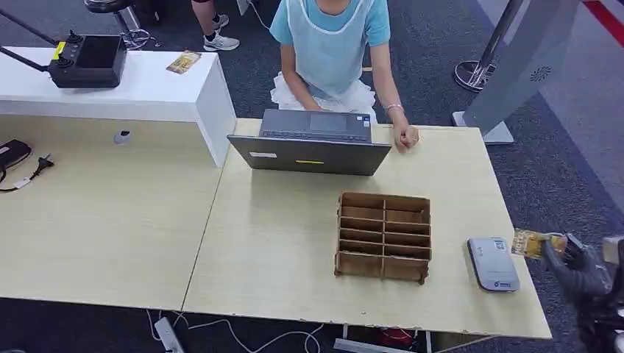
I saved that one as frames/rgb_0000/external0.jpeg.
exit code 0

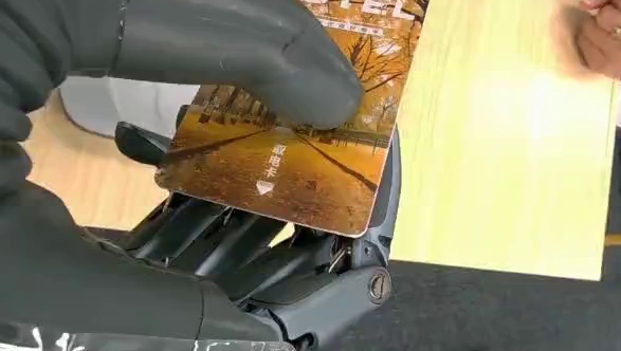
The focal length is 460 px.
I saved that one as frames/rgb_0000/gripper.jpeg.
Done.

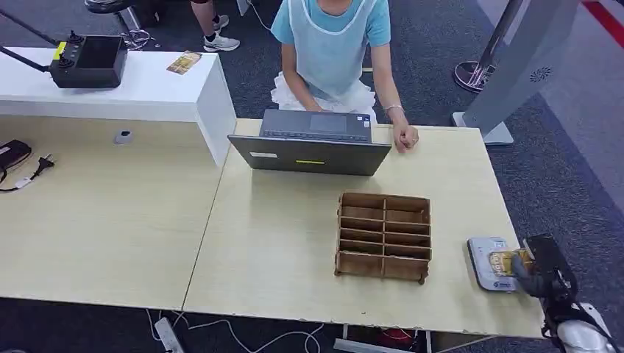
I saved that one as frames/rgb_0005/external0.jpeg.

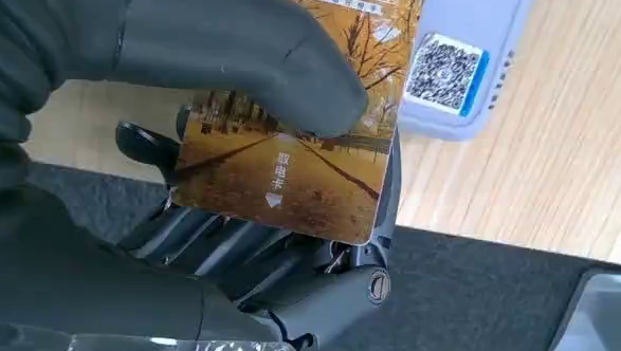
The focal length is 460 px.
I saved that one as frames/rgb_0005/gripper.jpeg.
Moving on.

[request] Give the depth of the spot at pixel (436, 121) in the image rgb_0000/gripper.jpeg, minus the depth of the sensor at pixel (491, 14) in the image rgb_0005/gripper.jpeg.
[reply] 21.1 cm
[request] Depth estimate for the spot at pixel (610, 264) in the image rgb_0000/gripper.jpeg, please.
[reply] about 195.5 cm
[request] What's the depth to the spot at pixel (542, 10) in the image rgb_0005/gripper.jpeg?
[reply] about 17.7 cm
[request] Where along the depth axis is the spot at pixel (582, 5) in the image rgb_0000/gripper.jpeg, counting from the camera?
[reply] about 41.4 cm
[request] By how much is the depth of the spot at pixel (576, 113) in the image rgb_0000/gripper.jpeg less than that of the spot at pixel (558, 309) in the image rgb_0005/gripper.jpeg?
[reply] 83.4 cm
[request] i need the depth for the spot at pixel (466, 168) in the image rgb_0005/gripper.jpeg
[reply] about 20.0 cm
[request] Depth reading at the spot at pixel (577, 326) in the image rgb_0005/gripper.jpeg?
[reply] about 127.3 cm
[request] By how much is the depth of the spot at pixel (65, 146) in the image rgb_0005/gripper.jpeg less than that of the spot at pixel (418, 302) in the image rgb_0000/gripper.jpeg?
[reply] 116.2 cm
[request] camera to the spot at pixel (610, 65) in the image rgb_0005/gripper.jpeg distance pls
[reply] about 19.0 cm
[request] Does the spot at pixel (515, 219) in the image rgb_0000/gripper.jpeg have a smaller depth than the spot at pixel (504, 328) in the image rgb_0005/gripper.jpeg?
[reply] yes
